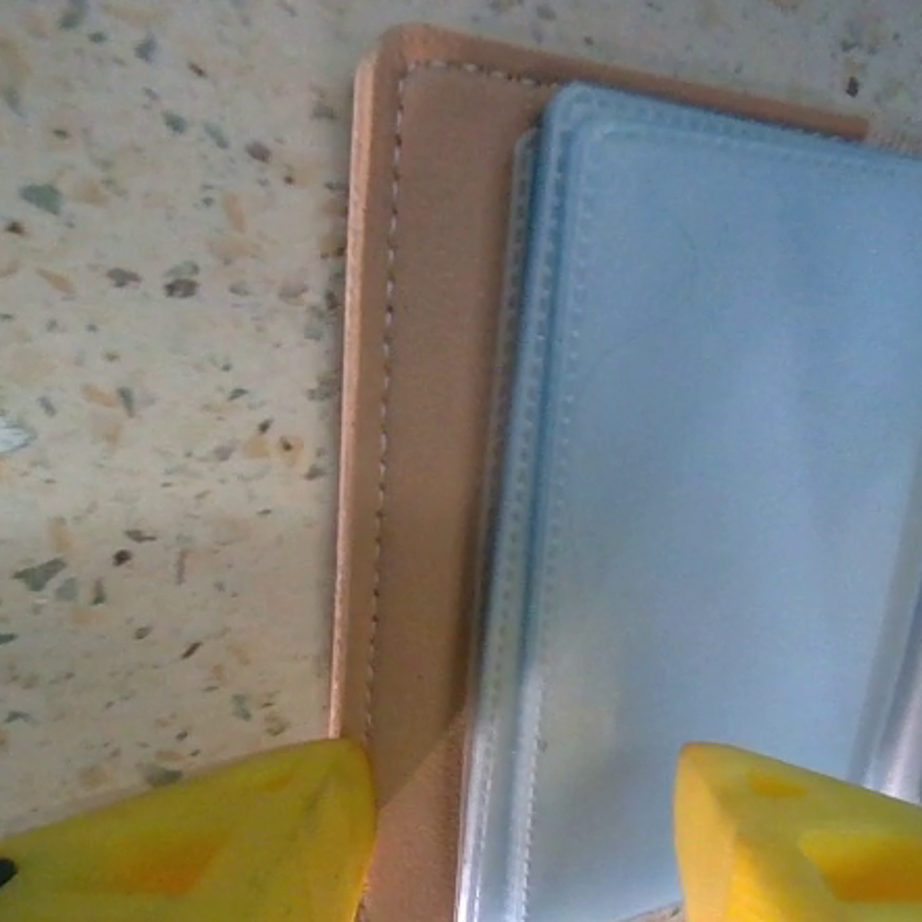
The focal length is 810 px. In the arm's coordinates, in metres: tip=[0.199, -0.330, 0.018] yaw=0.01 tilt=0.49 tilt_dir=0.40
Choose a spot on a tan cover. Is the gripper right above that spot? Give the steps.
Tan cover: at (411, 406)
Going straight down, the gripper lands at: (514, 785)
Error right in the image ~ -0.009 m
Error up in the image ~ 0.045 m
Image right, in the arm's axes = (cos(yaw), sin(yaw)) = (cos(0.01), sin(0.01)) = (1.000, 0.010)
Image up, in the arm's axes = (-sin(yaw), cos(yaw)) = (-0.010, 1.000)
Move = error right * image right + error up * image up = -0.009 * (1.000, 0.010) + 0.045 * (-0.010, 1.000) = (-0.009, 0.045) m
Target = tip + move = (0.199, -0.330) + (-0.009, 0.045) = (0.190, -0.285) m
Distance to move = sqrt((-0.009)**2 + 0.045**2) = 0.046 m
Lined up (within 0.02 m)? 0.046 >= 0.02, so no
